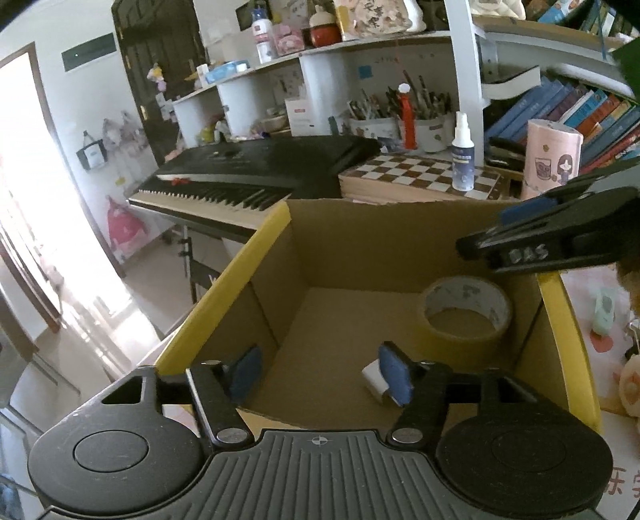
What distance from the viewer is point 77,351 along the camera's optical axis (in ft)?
5.007

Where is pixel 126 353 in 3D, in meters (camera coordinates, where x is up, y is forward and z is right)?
(-0.461, 1.457, -1.162)

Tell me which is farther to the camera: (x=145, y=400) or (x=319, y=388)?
(x=319, y=388)

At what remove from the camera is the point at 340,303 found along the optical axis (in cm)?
33.8

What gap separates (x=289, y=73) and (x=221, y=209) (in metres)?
0.688

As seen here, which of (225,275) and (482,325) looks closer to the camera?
(225,275)

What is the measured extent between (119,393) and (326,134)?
81.3 cm

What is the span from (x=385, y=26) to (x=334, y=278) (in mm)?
467

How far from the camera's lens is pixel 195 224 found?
66.3 centimetres

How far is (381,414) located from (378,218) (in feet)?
0.585

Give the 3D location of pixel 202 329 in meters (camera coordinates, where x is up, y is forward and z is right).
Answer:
(-0.037, 0.191, -0.082)

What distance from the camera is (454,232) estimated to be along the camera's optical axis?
0.257 meters

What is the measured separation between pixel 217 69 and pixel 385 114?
0.630 m

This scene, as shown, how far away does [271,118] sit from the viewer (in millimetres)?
930

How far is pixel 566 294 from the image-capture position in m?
0.136

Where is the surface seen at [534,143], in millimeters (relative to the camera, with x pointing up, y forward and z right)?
(179, 299, 288)

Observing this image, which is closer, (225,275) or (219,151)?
(225,275)

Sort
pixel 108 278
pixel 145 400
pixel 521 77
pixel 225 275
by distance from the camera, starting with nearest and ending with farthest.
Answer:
pixel 145 400, pixel 225 275, pixel 521 77, pixel 108 278

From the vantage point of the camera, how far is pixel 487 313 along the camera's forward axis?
26.7 cm

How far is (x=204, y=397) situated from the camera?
7.5 centimetres

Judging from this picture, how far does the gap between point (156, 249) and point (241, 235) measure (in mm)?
2182

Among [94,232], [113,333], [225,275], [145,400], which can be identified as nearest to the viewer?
[145,400]

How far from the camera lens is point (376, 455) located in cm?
5.4
